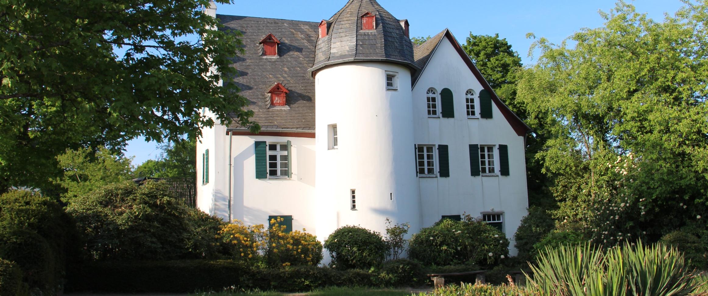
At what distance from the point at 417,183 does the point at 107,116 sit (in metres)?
11.5

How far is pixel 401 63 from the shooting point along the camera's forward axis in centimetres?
2034

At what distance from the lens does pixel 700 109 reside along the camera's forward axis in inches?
708

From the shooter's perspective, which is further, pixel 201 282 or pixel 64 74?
pixel 201 282

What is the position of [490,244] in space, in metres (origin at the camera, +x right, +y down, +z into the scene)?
(4.37, 3.09, 18.55)

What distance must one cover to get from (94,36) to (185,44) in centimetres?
193

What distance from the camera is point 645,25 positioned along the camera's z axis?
66.2ft

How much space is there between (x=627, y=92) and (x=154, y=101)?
1685cm

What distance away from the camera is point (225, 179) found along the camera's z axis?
20516mm

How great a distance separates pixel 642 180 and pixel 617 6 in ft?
21.7

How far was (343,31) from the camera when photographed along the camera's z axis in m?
20.6

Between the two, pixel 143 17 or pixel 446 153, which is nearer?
pixel 143 17

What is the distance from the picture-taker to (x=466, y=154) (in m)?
22.8

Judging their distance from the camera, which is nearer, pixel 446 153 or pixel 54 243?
pixel 54 243

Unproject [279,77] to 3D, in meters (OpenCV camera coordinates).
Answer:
(-2.93, -2.76, 22.75)

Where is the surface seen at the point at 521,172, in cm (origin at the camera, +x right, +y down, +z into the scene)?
(682, 99, 2362)

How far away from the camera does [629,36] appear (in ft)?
65.2

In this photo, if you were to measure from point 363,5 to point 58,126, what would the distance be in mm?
11166

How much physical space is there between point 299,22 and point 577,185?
1391 centimetres

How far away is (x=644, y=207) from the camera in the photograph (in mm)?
19188

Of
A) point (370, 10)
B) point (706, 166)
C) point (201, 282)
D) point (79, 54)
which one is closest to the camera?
point (79, 54)

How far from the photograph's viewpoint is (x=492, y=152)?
23.6 metres

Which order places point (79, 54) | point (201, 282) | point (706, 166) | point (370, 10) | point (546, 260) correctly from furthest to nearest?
point (370, 10) → point (706, 166) → point (201, 282) → point (79, 54) → point (546, 260)
